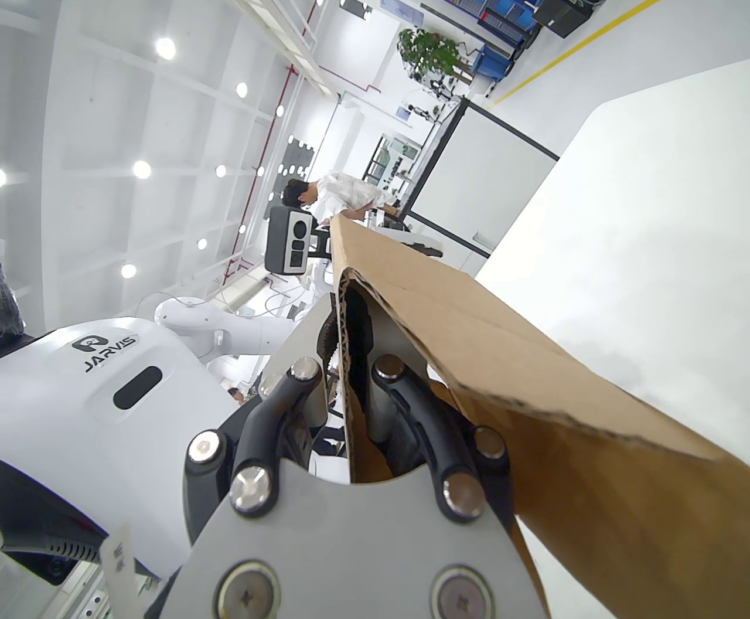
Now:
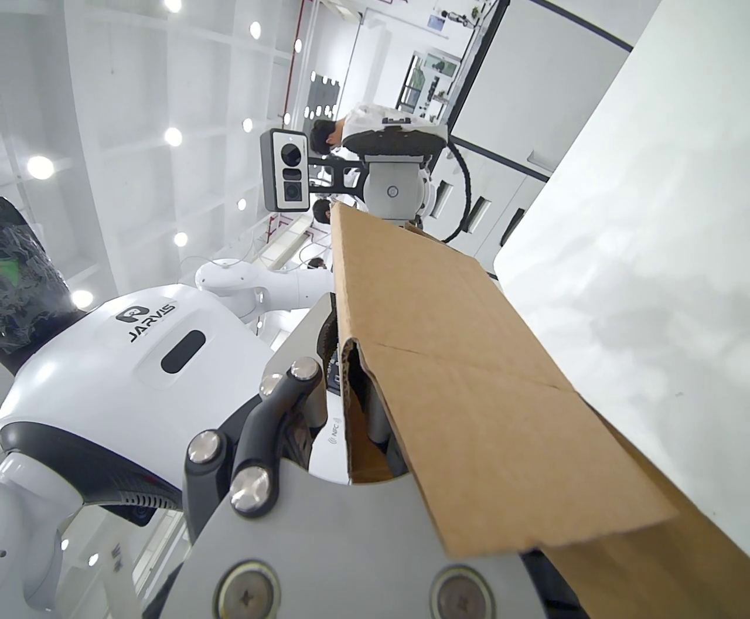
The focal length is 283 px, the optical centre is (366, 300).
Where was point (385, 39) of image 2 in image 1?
[358, 119]
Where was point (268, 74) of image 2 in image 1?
[248, 129]
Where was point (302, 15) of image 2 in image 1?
[287, 86]
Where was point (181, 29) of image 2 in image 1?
[169, 75]
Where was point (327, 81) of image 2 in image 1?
[303, 145]
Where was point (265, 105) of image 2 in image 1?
[241, 156]
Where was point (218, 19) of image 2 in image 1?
[208, 73]
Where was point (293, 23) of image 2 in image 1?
[278, 90]
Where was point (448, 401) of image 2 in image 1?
moved
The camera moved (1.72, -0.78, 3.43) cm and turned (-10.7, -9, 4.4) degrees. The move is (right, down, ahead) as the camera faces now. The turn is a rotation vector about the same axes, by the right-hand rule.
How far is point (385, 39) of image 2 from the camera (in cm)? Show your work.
Same point in image 1: (358, 119)
Lens distortion: too large to triangulate
Depth by eye: about 507.7 cm
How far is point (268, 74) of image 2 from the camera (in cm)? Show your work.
Same point in image 1: (248, 129)
Lens distortion: too large to triangulate
Depth by eye: about 513.0 cm
